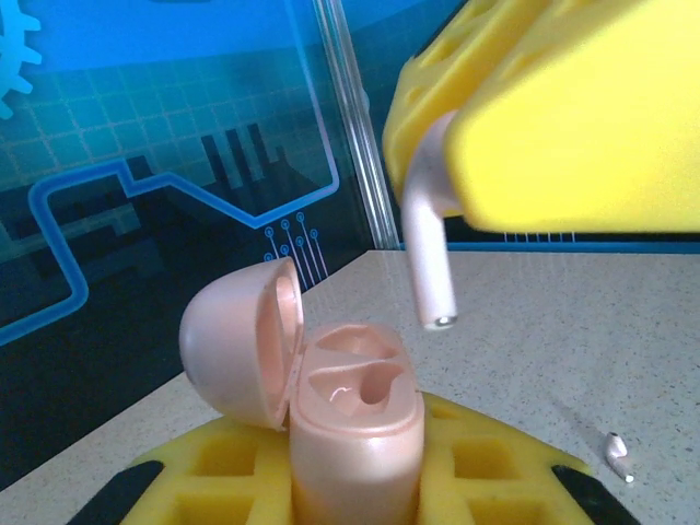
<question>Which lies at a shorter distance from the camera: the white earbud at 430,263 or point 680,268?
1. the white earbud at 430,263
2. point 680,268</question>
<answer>1</answer>
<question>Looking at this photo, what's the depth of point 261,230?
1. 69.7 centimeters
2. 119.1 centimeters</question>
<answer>1</answer>
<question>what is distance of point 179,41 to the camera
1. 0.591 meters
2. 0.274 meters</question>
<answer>1</answer>
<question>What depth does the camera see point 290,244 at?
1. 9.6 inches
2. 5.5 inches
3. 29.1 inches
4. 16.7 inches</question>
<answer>3</answer>
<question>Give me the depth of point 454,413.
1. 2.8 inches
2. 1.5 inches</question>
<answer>1</answer>
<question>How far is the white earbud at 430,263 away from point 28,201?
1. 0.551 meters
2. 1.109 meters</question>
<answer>1</answer>
